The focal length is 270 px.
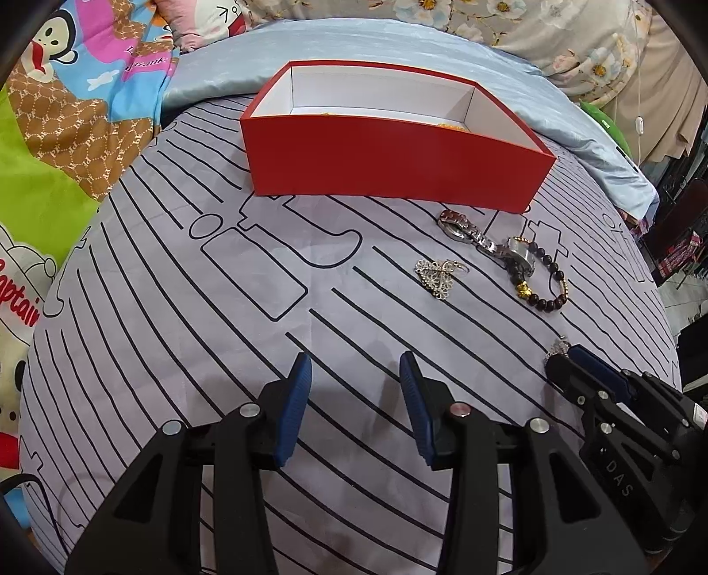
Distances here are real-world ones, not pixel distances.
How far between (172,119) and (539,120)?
0.593m

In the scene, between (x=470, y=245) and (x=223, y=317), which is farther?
(x=470, y=245)

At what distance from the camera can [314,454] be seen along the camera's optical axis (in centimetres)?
11.0

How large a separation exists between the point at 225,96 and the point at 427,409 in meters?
0.451

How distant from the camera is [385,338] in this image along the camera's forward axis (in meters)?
0.143

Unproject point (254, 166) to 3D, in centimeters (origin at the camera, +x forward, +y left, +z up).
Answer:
(16.4, 6.8, 8.3)

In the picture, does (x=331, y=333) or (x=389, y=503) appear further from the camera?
(x=331, y=333)

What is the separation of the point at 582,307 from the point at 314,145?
235 mm

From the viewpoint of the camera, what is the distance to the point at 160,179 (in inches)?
7.68

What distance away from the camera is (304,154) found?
16.0 cm

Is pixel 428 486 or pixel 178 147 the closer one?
pixel 428 486

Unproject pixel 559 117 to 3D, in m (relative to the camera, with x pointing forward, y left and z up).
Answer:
(0.364, -0.432, 0.359)

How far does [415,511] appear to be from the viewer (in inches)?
3.78

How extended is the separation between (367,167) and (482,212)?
10.1cm

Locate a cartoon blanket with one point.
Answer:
[67, 111]

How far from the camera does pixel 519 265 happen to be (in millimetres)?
170

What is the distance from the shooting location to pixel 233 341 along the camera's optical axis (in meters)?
0.134

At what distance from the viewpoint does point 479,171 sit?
169mm
